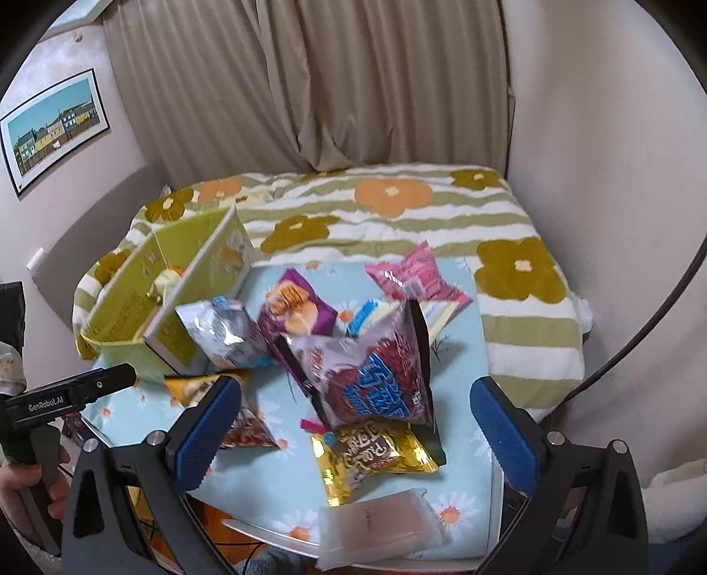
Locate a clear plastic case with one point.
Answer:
(376, 527)

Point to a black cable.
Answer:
(641, 336)

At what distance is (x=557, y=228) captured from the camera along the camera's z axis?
77.5cm

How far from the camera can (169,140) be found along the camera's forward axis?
121.7 centimetres

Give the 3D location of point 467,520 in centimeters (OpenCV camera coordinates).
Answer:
(11.1, 21.4, 18.2)

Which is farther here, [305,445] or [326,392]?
[305,445]

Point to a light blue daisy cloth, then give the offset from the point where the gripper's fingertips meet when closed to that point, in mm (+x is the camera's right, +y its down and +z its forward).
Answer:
[464, 354], offset (137, 30, 186)

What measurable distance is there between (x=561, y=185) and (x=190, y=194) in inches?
67.99

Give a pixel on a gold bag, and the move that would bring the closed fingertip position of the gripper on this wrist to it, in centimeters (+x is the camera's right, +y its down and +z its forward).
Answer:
[371, 451], offset (1.5, 9.4, 8.0)

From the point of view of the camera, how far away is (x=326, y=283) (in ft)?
1.473

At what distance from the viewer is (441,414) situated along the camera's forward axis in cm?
27.1

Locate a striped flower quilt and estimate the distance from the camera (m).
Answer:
(398, 212), 0.895 m

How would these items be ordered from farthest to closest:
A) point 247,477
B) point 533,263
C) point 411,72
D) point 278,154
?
point 278,154, point 411,72, point 533,263, point 247,477

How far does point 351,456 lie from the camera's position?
0.223 m

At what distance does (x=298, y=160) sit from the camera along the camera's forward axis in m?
1.366

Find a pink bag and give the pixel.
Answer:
[411,279]

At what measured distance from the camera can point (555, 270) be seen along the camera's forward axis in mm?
591

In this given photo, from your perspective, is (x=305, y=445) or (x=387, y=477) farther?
(x=305, y=445)

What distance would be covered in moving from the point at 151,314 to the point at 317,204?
0.736m

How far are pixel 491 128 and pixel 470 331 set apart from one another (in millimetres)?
1254

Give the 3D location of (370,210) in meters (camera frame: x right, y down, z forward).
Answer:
(0.061, -0.322, 0.923)

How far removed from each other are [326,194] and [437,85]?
79.1 cm

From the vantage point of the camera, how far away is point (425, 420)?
20.1cm
